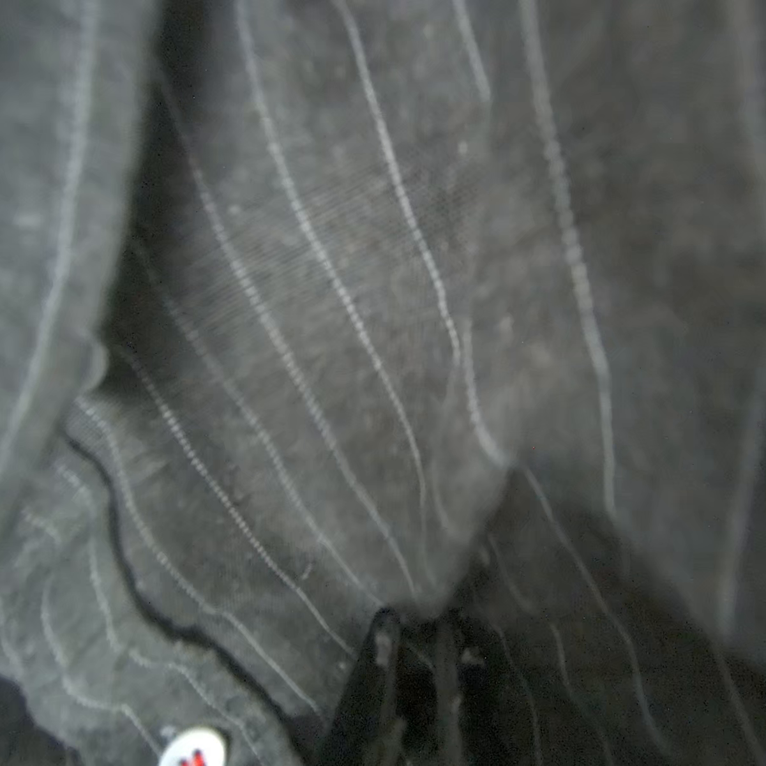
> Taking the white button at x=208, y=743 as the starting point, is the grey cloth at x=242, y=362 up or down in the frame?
up
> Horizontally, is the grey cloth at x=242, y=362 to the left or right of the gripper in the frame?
left
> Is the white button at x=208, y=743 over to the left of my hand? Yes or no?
yes
